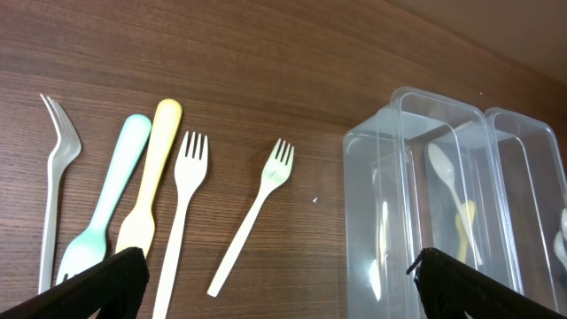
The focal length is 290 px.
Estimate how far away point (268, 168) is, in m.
0.29
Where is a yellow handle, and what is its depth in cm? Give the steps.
Position in the image: (168, 112)
Edge pixels: (142, 206), (172, 99)
Span in the image = sqrt((172 - 142)**2 + (206 - 99)**2) = 111 px
Physical span ~ 10.1 cm
Depth = focal length * physical span / span in the image = 290 * 10.1 / 111 = 26.4 cm
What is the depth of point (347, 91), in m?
0.37
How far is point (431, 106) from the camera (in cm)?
29.3
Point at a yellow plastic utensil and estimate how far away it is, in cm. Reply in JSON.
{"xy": [138, 227], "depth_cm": 23.3}
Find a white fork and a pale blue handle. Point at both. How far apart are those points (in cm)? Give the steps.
White fork: at (276, 172), depth ~ 28.7 cm
Pale blue handle: at (135, 134), depth ~ 24.9 cm
Difference in the image plane ~ 12.7 cm
Depth difference = 28.7 - 24.9 = 3.8 cm
Straight-line distance = sqrt(difference in the image plane**2 + depth difference**2) = sqrt(12.7**2 + 3.8**2) = 13.3 cm
